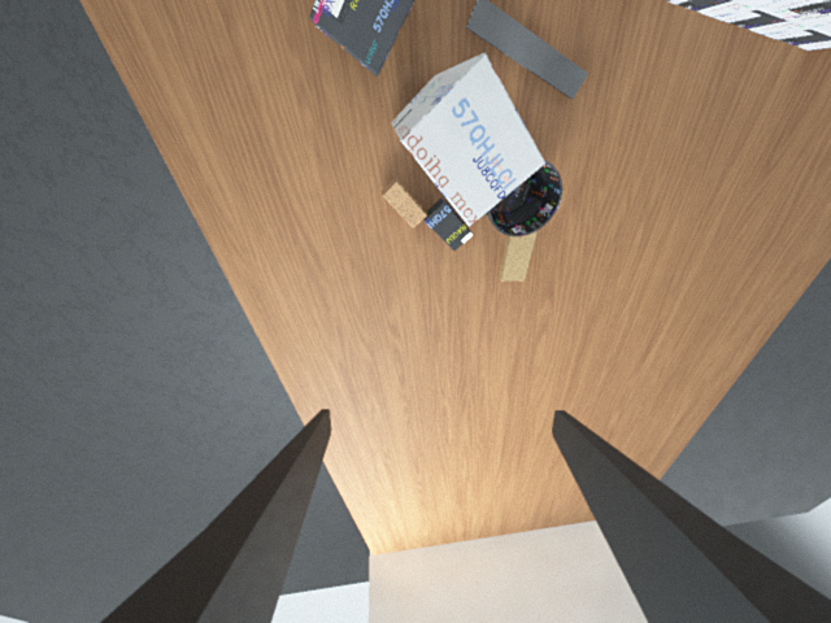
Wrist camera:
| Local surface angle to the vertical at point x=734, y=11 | 0 deg |
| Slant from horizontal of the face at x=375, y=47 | 0 deg |
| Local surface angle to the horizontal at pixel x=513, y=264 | 1 deg |
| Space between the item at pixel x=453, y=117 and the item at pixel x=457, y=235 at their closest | 2.6 cm |
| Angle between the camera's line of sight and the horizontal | 55 deg |
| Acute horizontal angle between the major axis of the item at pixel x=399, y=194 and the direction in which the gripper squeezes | 48 deg |
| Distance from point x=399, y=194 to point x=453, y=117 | 16.8 cm |
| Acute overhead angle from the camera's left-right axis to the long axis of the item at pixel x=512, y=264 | 89 deg |
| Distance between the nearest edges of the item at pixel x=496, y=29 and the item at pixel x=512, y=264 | 12.6 cm |
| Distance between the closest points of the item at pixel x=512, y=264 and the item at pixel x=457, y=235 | 5.1 cm |
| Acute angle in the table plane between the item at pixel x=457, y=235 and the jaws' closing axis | 46 deg |
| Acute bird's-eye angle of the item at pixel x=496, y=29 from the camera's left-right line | 24 deg |
